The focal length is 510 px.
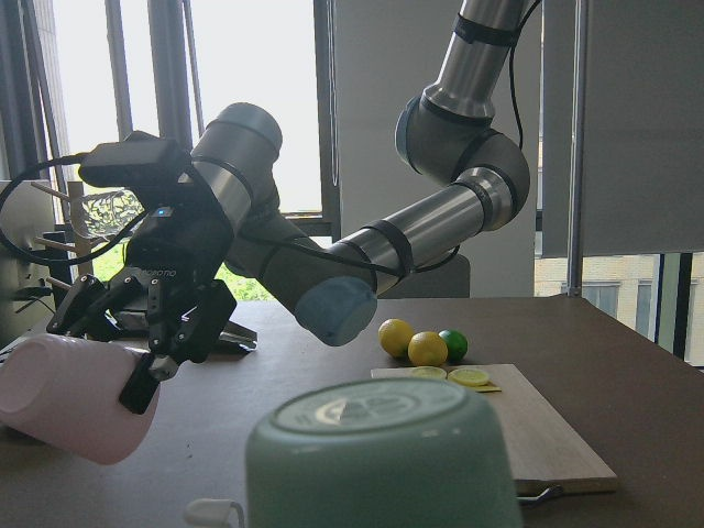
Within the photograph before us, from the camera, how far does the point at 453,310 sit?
123.1cm

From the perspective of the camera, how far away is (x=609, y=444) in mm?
619

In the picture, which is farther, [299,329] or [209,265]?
[299,329]

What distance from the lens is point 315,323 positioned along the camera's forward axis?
1.638ft

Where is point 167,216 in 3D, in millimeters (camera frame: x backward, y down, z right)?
(-401, -40, -145)

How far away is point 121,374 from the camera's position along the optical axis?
33.7 centimetres

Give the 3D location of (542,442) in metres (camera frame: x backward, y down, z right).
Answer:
(-0.612, 0.210, 0.228)

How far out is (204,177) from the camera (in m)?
0.427

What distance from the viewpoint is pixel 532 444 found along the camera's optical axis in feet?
1.993

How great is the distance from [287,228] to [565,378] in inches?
21.80

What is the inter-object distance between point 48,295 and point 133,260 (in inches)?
35.85

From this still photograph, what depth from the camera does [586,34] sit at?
1261mm

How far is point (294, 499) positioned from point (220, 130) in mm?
376

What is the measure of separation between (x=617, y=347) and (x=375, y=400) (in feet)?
2.888

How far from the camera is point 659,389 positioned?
76.4 cm

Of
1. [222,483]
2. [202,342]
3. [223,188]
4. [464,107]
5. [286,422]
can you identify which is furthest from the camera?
[464,107]

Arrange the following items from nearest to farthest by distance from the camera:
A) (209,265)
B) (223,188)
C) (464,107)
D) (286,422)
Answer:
(286,422)
(209,265)
(223,188)
(464,107)

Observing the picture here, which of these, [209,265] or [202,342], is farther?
[209,265]

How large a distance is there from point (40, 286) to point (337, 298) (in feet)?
3.049

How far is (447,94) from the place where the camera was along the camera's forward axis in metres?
0.670

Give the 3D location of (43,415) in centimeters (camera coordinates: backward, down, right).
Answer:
(-29.2, 8.5, -17.7)

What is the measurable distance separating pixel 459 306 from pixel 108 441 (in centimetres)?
102.3

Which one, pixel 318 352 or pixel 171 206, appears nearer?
pixel 171 206
